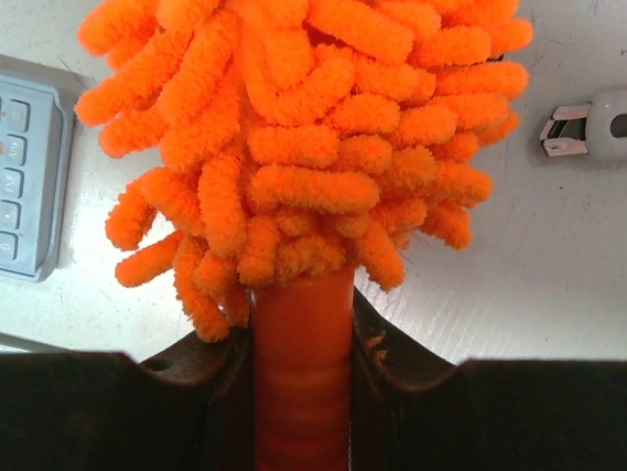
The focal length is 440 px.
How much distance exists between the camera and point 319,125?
3.13 inches

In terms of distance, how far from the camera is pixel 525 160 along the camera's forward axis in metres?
0.189

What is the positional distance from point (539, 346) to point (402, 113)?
0.175 m

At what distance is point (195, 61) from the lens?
77 mm

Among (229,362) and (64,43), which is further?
(64,43)

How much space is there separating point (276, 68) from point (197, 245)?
0.122ft

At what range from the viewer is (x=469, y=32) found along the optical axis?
0.269 feet

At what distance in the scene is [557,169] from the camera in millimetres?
190

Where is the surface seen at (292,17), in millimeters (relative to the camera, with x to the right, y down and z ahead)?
(-3, -36, 72)

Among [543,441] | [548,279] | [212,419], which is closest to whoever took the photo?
[543,441]

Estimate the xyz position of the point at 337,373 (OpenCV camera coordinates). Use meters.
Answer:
(0.005, 0.031, 0.098)

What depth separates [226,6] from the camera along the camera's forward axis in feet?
0.259

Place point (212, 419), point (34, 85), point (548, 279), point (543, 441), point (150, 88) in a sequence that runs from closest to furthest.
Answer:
point (543, 441), point (212, 419), point (150, 88), point (34, 85), point (548, 279)

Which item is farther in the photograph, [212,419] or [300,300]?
[300,300]

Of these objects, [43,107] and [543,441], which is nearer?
[543,441]

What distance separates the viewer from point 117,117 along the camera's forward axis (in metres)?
0.084

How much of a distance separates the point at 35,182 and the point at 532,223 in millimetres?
209

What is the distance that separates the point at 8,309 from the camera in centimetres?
19.5

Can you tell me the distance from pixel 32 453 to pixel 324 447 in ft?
0.258

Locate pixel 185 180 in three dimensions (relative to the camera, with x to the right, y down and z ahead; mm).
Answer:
(-25, -11, 84)

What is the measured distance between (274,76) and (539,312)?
7.23 inches

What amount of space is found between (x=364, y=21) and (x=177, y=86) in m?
0.034

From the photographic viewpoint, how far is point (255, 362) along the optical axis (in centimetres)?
9.9
